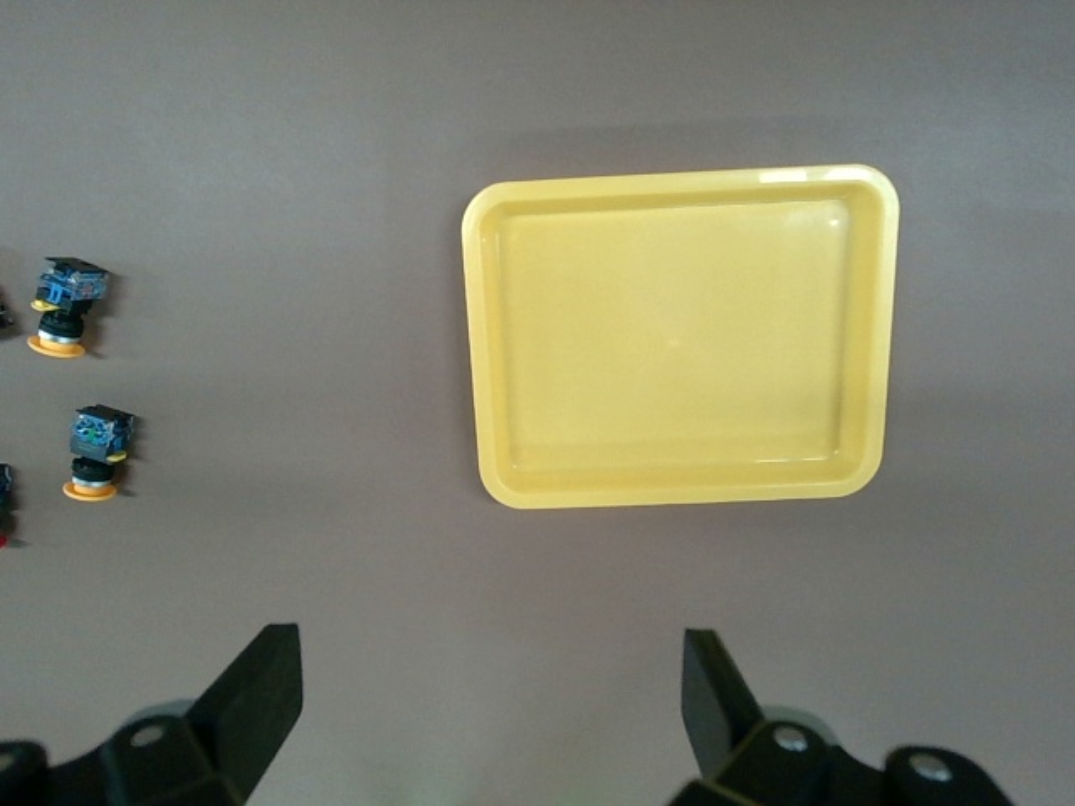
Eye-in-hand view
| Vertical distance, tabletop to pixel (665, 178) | 2.7 cm. |
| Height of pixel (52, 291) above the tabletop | 3.7 cm. |
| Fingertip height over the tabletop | 39.8 cm. |
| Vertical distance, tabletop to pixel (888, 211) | 2.8 cm. |
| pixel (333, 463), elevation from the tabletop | 0.0 cm. |
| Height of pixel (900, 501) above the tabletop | 0.0 cm. |
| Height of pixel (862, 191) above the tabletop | 2.1 cm. |
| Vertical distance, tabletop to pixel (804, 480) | 2.0 cm. |
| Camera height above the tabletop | 54.3 cm. |
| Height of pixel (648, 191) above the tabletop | 2.7 cm. |
